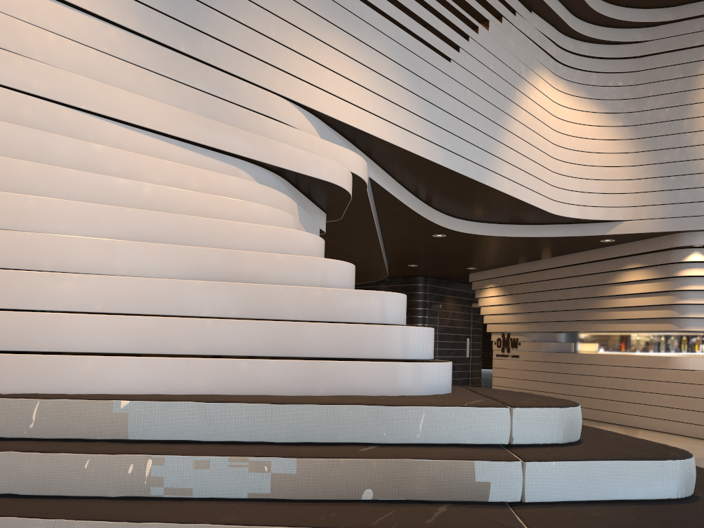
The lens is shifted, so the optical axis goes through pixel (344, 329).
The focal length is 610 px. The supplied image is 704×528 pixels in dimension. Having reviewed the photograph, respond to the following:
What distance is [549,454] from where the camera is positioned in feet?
8.06

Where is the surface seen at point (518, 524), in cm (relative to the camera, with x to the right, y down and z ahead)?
(60, 68, 211)

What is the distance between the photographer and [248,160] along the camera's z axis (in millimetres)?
4021

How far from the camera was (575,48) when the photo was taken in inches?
313

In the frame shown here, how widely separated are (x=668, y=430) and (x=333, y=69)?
698cm

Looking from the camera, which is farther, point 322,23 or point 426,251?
point 426,251

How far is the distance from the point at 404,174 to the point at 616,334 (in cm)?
553

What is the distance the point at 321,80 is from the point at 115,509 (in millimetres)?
3542

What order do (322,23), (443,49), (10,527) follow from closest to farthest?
(10,527) → (322,23) → (443,49)

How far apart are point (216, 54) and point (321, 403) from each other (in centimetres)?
254

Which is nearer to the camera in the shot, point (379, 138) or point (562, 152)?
point (379, 138)

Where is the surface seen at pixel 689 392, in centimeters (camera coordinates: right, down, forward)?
(470, 86, 827)

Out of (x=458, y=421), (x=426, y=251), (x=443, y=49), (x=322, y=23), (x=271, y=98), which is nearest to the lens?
(x=458, y=421)

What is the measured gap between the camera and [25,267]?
8.86 feet

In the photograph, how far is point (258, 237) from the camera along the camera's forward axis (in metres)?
3.32

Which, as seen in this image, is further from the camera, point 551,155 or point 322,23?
point 551,155

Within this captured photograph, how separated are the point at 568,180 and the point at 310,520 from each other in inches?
280

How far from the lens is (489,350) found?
41.8 ft

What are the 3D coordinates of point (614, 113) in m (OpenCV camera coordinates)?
(3.60, -2.88, 8.08)

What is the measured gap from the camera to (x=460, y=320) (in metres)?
13.3

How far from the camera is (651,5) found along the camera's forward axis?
7764 mm

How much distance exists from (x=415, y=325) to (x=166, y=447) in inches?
454

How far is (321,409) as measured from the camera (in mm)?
2500
